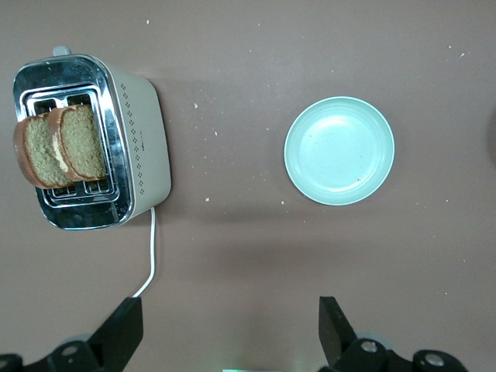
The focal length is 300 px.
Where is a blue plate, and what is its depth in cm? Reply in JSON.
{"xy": [339, 141], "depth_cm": 55.8}
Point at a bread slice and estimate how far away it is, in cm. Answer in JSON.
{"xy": [76, 145], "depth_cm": 40.0}
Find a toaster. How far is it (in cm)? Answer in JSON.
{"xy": [66, 79], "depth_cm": 40.6}
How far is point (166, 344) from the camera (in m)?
0.679
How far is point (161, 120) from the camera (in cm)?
56.9
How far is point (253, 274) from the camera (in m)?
0.628
